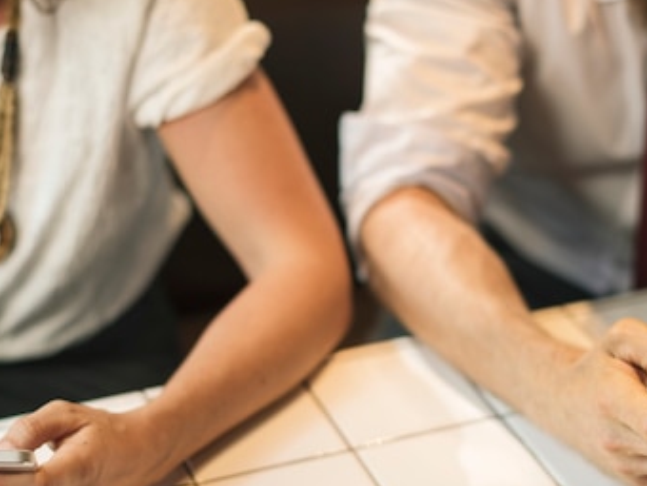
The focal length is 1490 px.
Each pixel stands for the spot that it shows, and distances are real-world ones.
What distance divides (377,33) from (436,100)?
0.14 metres

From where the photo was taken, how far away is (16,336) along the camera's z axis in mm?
1805

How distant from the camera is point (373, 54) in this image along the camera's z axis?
6.23 feet

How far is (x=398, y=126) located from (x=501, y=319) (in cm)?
34

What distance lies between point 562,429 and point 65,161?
2.12ft

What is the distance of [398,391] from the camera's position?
153 centimetres

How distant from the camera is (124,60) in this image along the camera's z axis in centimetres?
167

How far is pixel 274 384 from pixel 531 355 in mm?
262

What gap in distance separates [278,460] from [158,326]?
54 cm

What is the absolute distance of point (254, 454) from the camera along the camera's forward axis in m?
1.44

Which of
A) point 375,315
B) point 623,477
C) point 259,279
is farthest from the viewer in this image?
point 375,315

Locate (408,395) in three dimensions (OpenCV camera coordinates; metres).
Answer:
(0.09, 0.16, 1.53)

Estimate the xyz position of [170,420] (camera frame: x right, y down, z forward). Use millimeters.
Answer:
(-145, 167, 1410)

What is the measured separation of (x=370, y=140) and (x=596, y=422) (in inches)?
22.7

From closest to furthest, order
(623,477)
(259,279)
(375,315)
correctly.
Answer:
(623,477) < (259,279) < (375,315)

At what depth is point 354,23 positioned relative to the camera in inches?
85.6

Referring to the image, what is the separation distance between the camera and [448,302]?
1.62 m

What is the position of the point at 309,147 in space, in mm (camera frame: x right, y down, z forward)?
(-21, -141, 2231)

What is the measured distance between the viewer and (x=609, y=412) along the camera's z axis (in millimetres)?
1352

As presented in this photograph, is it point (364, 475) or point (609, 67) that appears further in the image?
point (609, 67)

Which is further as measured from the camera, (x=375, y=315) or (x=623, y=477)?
(x=375, y=315)

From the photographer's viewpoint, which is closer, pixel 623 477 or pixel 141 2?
pixel 623 477

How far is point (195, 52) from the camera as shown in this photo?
1676 mm
